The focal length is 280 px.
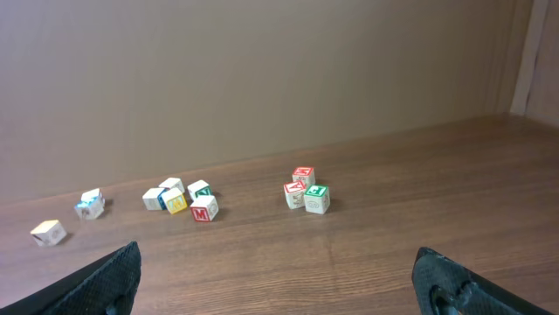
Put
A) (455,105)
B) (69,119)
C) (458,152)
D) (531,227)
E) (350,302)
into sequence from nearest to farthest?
(350,302), (531,227), (458,152), (69,119), (455,105)

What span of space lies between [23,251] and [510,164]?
81.3 cm

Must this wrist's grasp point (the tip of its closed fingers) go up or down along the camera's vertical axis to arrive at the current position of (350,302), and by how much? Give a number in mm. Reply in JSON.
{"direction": "down", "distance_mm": 111}

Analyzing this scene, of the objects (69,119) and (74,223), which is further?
(69,119)

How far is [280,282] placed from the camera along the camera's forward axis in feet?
1.055

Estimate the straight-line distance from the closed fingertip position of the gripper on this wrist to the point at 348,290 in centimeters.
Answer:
24.1

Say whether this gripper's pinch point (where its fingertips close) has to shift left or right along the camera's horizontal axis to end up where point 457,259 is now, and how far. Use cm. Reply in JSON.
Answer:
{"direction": "right", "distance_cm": 19.8}

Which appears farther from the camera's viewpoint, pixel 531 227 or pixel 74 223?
pixel 74 223

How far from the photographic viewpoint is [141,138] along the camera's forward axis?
2.016ft

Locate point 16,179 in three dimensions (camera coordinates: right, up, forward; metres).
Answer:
(-0.591, -0.052, 0.636)

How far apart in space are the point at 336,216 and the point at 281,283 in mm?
134

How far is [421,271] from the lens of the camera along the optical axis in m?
0.090

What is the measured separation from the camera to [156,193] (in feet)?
1.669

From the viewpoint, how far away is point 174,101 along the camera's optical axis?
0.586m

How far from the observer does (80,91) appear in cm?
56.5

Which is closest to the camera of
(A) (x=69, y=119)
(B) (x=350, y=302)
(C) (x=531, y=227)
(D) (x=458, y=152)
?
(B) (x=350, y=302)

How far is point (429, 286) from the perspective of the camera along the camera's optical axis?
85 millimetres

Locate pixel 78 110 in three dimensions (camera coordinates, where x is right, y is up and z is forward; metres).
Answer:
(-0.411, 0.096, 0.581)

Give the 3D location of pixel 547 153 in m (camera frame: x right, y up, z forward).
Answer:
(0.447, 0.006, 0.463)

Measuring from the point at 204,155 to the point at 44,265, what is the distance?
0.333 m

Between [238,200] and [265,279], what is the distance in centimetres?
18.6

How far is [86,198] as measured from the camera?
545 millimetres

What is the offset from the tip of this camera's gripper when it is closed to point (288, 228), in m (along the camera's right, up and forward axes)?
(0.017, -0.067, 0.310)

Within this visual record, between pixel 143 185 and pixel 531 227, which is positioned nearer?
pixel 531 227

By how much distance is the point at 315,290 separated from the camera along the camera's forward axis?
0.303 metres

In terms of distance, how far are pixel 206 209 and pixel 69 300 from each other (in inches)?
15.24

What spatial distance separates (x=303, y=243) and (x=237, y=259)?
89 millimetres
